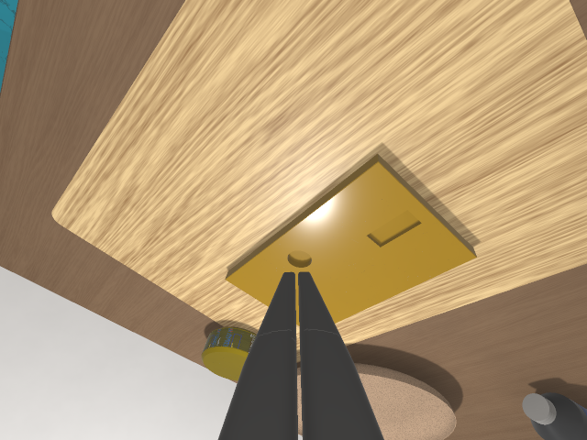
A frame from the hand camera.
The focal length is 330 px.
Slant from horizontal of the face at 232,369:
0 deg
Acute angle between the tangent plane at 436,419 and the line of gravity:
61 deg
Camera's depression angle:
49 deg
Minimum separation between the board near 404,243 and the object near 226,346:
72mm
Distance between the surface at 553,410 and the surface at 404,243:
307mm
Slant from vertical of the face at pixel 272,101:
90 deg
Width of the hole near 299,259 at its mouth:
23mm
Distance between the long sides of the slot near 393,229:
18mm
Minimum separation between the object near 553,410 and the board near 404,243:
246mm
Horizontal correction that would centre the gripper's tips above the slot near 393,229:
112mm
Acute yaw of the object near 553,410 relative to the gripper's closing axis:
35 deg
